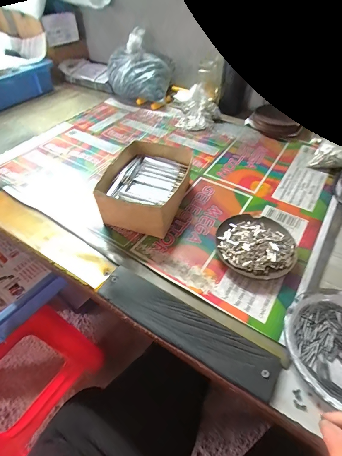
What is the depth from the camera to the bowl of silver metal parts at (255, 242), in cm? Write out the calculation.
Edge pixels: (216, 247), (297, 247)
Real size across the line of sight ≈ 12.0 cm
Apparent size = 297 - 216 = 81 px
Focal length ≈ 260 px
Depth = focal length * real size / apparent size = 260 * 12.0 / 81 = 38.5 cm
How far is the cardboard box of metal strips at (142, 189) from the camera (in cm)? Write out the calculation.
Edge pixels: (153, 142), (132, 231)
Real size across the line of sight ≈ 15.3 cm
Apparent size = sqrt((153 - 132)^2 + (231 - 142)^2) = 91 px
Depth = focal length * real size / apparent size = 260 * 15.3 / 91 = 43.7 cm
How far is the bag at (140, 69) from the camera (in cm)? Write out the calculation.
Edge pixels: (136, 26), (136, 100)
Real size across the line of sight ≈ 19.5 cm
Apparent size = 100 - 26 = 74 px
Depth = focal length * real size / apparent size = 260 * 19.5 / 74 = 68.5 cm
